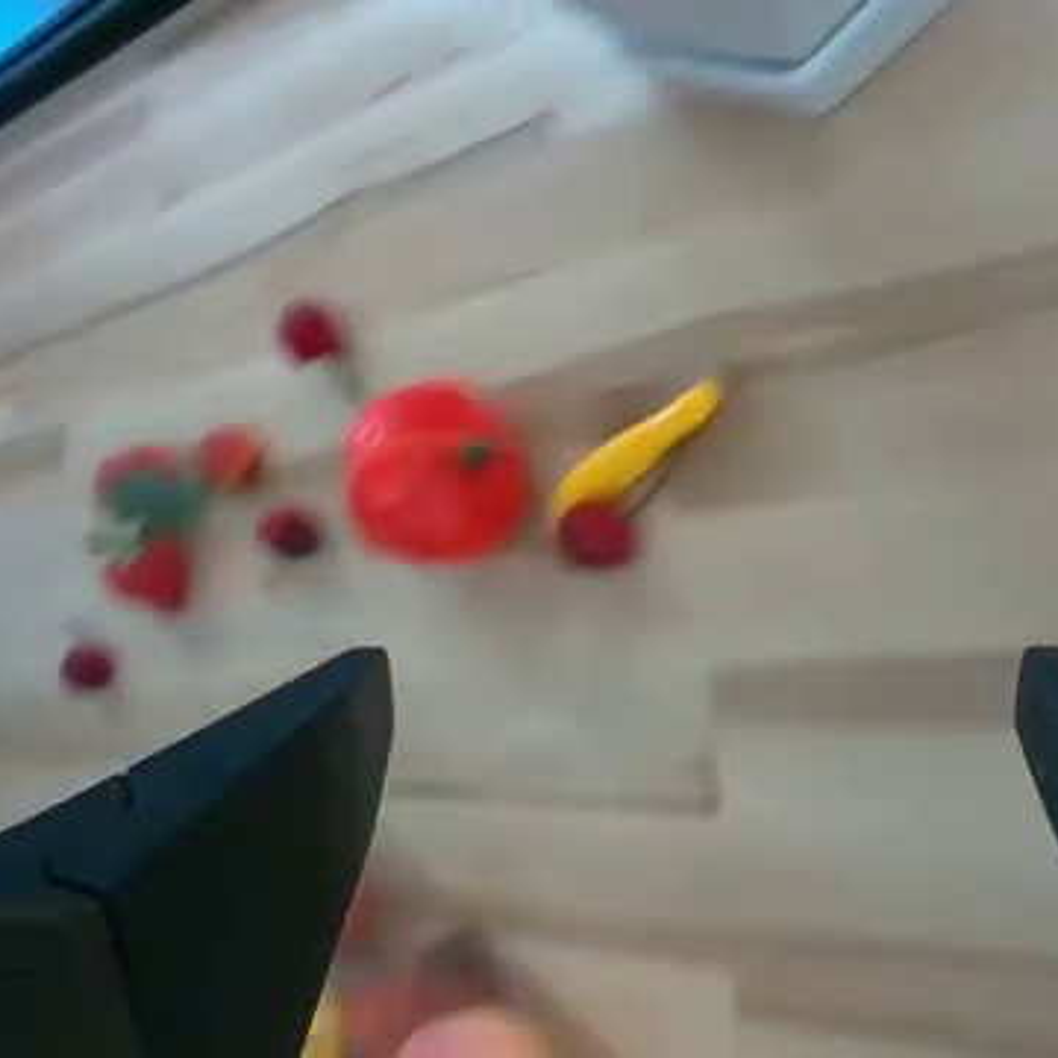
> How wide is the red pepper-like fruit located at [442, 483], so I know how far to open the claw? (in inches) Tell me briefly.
About 2.2 in, judging by the image.
